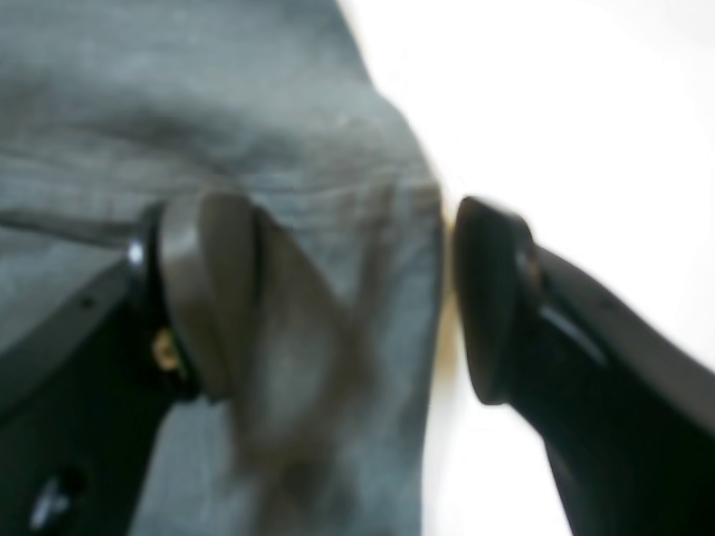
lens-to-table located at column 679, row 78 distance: 11.4 centimetres.
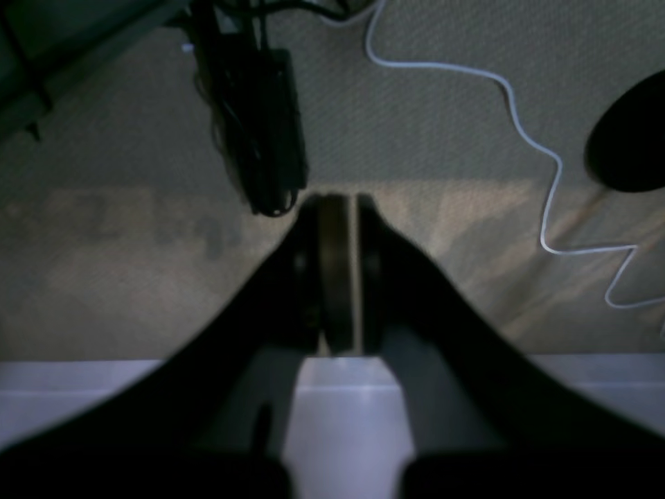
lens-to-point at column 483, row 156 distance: 68.5 centimetres.
